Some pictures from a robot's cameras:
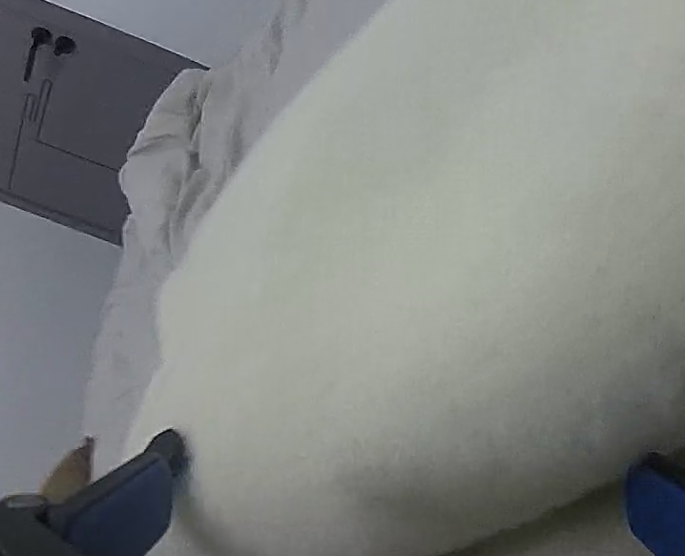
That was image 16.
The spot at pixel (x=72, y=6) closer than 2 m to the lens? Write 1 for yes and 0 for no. 1
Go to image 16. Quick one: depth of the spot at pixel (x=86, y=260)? 2.09 m.
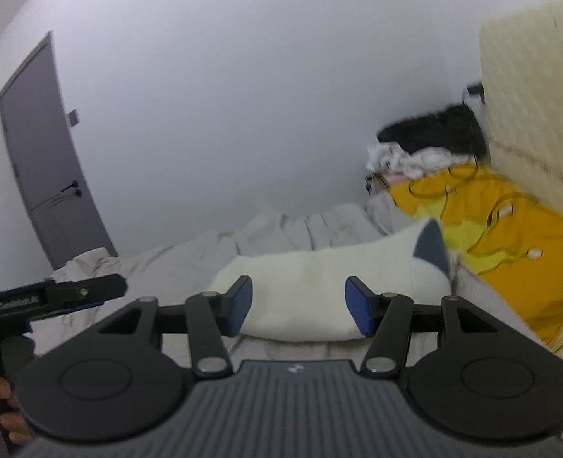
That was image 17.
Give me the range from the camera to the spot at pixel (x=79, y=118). 1.20 m.
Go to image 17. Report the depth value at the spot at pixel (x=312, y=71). 1.03 m.
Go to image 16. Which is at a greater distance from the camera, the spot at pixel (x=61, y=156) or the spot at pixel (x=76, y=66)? The spot at pixel (x=61, y=156).
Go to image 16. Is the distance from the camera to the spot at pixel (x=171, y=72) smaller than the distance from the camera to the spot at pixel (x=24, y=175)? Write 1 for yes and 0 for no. 1
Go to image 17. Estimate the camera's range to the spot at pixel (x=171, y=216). 1.41 m.
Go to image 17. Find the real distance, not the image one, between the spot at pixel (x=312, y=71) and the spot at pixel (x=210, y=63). 0.44 m.
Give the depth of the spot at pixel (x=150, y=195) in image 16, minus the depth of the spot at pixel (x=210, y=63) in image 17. -0.24 m.
